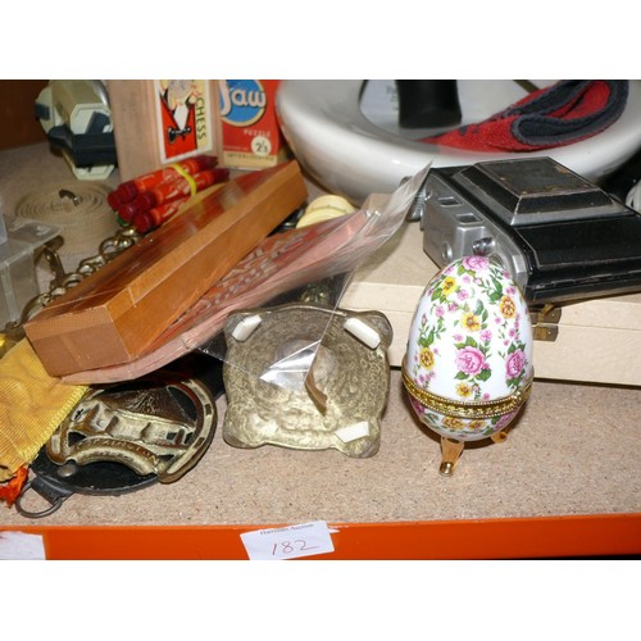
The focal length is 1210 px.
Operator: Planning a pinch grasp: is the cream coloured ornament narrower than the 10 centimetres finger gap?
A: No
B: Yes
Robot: B
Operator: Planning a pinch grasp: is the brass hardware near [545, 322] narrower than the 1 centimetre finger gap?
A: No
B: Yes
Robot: A
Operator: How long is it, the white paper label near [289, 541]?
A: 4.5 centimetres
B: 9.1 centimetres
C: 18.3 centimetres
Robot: A
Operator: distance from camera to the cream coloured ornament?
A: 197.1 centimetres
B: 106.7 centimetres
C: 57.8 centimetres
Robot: C
